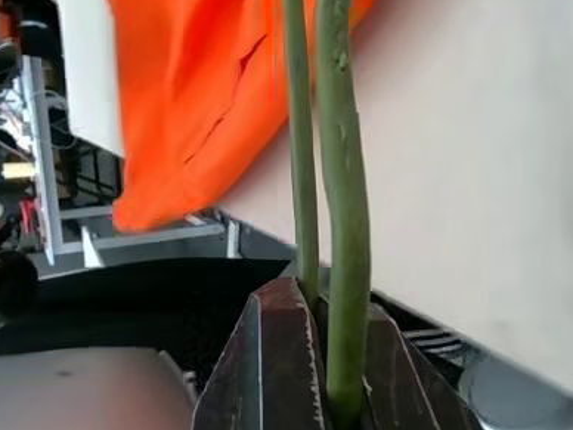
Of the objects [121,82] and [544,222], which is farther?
[121,82]

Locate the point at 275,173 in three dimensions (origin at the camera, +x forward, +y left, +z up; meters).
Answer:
(0.285, 0.005, 0.020)

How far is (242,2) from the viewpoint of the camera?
28.1 cm

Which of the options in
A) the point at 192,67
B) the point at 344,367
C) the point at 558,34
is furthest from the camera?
the point at 192,67

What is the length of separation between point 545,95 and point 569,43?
0.014 m

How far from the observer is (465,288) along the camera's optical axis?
0.188 meters

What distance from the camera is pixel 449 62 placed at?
0.186 metres

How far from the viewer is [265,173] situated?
293 mm

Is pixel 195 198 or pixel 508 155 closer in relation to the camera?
pixel 508 155

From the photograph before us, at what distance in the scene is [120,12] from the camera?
39.9cm

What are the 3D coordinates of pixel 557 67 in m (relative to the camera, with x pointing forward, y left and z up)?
(0.154, -0.069, 0.038)

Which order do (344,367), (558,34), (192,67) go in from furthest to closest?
(192,67), (558,34), (344,367)

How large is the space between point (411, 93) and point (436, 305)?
7.2 cm

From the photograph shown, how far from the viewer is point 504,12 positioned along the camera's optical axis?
0.167m

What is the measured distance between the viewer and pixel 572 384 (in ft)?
0.515

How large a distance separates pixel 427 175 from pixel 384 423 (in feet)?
0.484

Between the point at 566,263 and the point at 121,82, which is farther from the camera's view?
the point at 121,82

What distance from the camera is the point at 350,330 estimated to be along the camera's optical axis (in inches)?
2.53

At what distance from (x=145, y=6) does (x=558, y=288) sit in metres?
0.315

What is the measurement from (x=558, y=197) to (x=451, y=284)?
5.0cm

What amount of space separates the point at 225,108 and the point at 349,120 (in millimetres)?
243

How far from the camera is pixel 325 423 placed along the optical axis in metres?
0.059

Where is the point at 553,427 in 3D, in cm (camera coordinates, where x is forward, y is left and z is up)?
(29.8, -14.0, -11.1)
